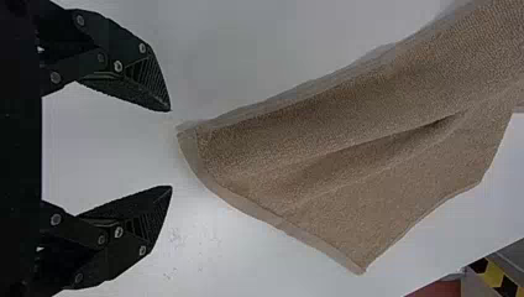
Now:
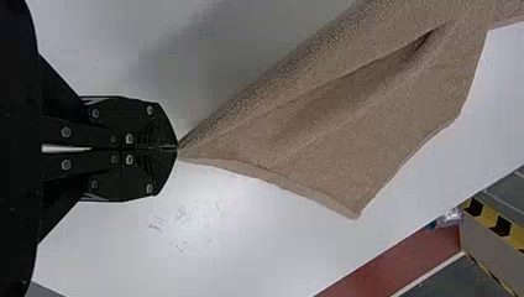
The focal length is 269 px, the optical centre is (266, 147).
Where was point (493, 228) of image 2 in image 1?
[497, 288]
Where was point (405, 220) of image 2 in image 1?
[413, 274]
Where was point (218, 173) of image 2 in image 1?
[221, 199]
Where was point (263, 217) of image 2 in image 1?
[262, 252]
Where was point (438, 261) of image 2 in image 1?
out of view
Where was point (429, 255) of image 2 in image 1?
out of view
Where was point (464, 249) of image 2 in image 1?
out of view
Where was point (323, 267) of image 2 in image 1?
out of view
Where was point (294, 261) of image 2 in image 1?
out of view
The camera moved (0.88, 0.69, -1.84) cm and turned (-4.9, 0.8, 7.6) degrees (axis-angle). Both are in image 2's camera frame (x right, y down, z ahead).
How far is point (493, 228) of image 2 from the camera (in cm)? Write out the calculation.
In image 1: (497, 288)
Lens distortion: small
Corrected for the turn = (497, 288) rotated by (4.9, -0.8, -7.6) degrees = (497, 229)
Parallax in x = 497 - 493 = 4 px, too small to triangulate
Depth by eye ≈ 179.6 cm
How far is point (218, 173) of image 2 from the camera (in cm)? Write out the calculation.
In image 1: (221, 199)
Lens distortion: small
Corrected for the turn = (221, 199) rotated by (4.9, -0.8, -7.6) degrees = (223, 181)
Parallax in y = 181 - 173 = 8 px, too small to triangulate
Depth by eye ≈ 29.6 cm
